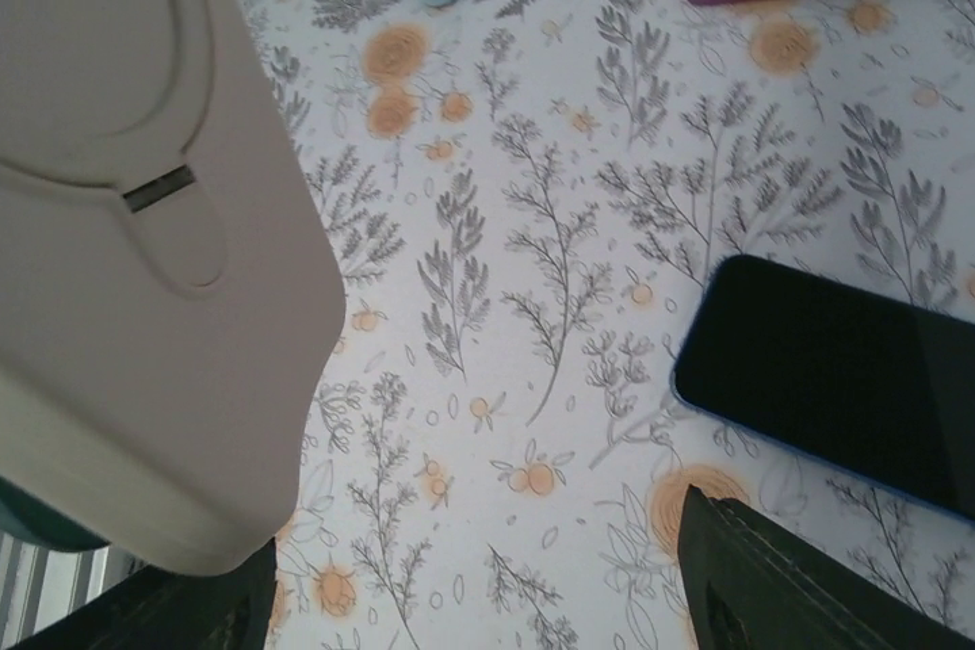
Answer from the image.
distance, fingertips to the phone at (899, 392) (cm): 20
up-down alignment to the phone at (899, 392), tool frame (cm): 4 down
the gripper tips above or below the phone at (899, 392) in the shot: below
